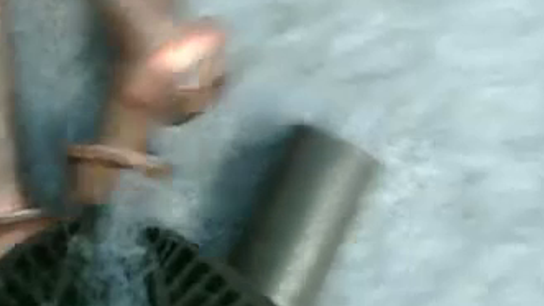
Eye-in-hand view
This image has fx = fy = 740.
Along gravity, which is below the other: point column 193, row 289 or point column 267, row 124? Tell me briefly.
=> It's point column 267, row 124.
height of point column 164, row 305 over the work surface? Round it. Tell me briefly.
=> It's 0.03 meters up.
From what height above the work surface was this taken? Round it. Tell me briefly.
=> The camera is at 0.14 meters.
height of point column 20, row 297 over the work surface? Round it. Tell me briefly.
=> Its height is 0.03 meters.
